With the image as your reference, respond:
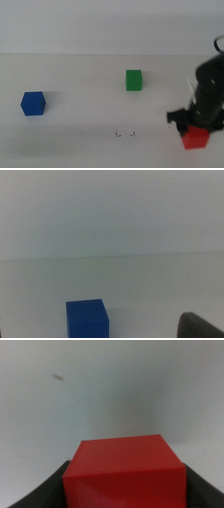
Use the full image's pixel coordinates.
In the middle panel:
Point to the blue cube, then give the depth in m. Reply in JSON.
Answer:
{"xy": [86, 326], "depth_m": 0.349}

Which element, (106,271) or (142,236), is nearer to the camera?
(106,271)

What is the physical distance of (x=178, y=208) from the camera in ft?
2.06

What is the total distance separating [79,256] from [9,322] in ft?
0.82

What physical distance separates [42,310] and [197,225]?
38.2cm

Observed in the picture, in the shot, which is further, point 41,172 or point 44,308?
point 41,172

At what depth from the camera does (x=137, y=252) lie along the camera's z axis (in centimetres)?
65.4

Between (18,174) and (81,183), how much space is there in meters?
0.12

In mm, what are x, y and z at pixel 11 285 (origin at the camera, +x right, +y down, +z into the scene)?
(-187, 58, 527)

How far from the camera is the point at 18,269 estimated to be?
58.6 centimetres

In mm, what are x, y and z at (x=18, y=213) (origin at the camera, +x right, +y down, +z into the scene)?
(-190, -84, 582)

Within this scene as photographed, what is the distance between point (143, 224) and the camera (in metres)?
0.63

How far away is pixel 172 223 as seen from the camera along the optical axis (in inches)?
25.13

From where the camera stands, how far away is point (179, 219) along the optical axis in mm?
636

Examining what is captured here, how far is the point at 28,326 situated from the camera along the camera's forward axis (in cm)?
41.7

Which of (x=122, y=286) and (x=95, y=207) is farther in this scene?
(x=95, y=207)

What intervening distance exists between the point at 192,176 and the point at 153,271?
204 millimetres

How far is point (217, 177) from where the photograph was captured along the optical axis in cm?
61.2
